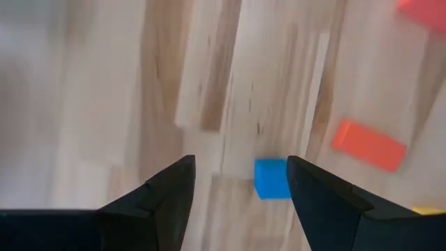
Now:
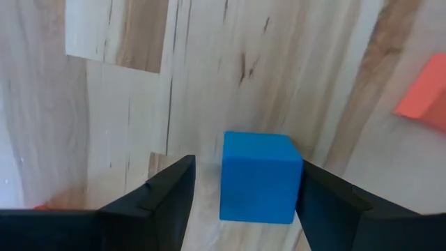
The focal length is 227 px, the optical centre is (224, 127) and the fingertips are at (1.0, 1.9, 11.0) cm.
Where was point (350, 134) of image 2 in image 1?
[313, 158]
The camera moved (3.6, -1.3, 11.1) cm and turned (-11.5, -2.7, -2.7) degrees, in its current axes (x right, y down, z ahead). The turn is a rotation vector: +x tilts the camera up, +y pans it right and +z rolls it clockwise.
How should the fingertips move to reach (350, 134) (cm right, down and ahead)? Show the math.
Match in image 1: (313, 158)
Lens distortion: small
Corrected for the turn = (313, 158) rotated by (11.5, 2.7, 2.7) degrees = (324, 117)
Shift in x = 324 - 350 = -26 px
Pixels from centre = 324 - 224 = 100 px
Depth = (focal length · move right - pixels from centre · move ahead) / shift = (227 · 3.6 - 100 · 11.1) / (-26) = (817.2 - 1110) / (-26) = -292.8 / (-26) = 11.3 cm
Right of the camera = (x - centre x) · depth / focal length = (350 - 224) · 11.3 / 227 = 6.3 cm
Down from the camera = (y - centre y) · depth / focal length = (134 - 127) · 11.3 / 227 = 0.3 cm
From the fingertips = (right, down, depth) - fingertips = (6.3, 0.3, 11.3) - (1.0, 1.9, 11.0) = (5.3, -1.6, 0.3) cm
If I closed now, would that point be between the fingertips? no
